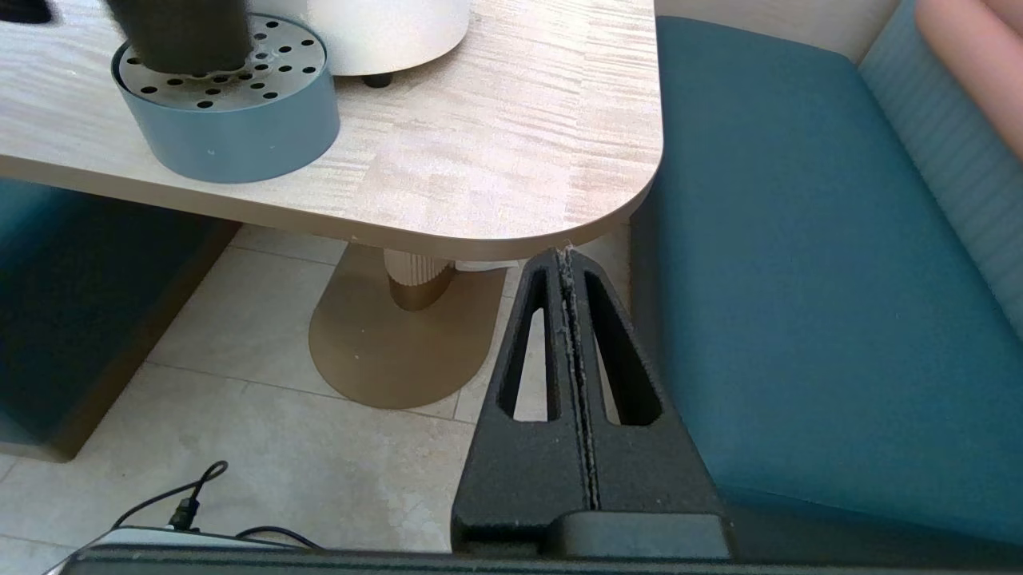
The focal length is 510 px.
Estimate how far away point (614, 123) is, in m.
0.38
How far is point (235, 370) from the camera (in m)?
1.04
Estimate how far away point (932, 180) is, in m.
0.90
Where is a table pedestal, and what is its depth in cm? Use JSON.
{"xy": [396, 356], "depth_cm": 109.2}
